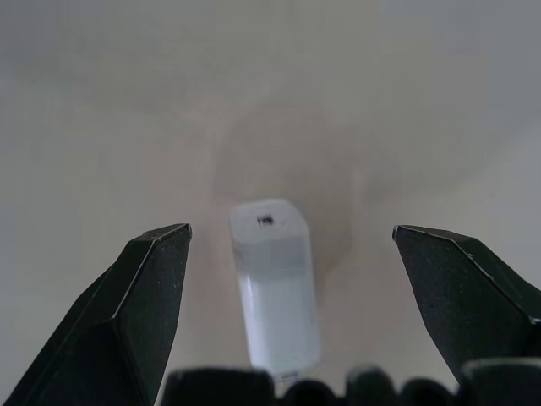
For my lab report, what is the width of the white charger at (273, 283) in cm?
2.5 centimetres

Measure longest side of the white charger at (273, 283). Answer in cm.
6.0 centimetres

If I'm looking through this camera, how far away is the white charger at (273, 283) in cm?
10.8 centimetres

